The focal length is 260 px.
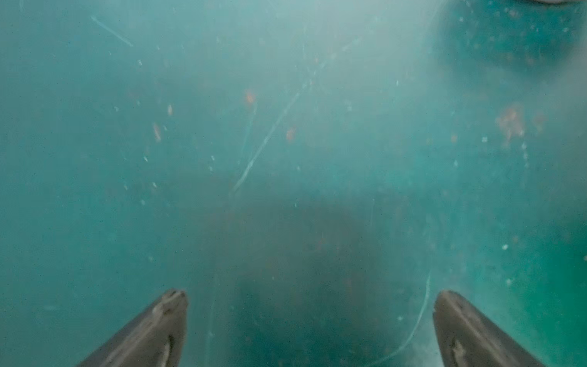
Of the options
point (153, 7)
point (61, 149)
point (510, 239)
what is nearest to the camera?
point (510, 239)

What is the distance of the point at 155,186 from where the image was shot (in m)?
0.156

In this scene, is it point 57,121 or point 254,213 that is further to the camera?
point 57,121

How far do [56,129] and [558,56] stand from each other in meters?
0.324

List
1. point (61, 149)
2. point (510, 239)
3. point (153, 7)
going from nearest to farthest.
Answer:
point (510, 239) → point (61, 149) → point (153, 7)

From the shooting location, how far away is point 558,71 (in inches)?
5.58

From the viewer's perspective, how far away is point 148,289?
141 millimetres

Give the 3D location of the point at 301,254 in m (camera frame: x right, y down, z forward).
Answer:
(0.005, 0.033, 0.135)

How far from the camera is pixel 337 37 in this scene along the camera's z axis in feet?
0.557

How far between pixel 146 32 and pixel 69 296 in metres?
0.166

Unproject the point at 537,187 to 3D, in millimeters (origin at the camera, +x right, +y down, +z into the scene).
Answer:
(128, 2, 127)

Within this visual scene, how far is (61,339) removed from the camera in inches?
5.53

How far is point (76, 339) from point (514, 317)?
8.14 inches

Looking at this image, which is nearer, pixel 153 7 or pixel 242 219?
pixel 242 219

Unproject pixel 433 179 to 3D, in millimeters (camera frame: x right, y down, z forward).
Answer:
(76, -2, 136)

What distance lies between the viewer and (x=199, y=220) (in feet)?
0.484

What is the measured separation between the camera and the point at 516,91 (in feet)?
0.467

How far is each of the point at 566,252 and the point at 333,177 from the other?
117 millimetres

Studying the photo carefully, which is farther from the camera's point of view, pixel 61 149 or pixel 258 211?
pixel 61 149

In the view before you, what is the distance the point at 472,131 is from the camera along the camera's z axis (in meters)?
0.140

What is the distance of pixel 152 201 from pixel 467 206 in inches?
6.75

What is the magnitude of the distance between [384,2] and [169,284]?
21.5 cm

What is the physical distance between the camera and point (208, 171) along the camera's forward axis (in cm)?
15.5
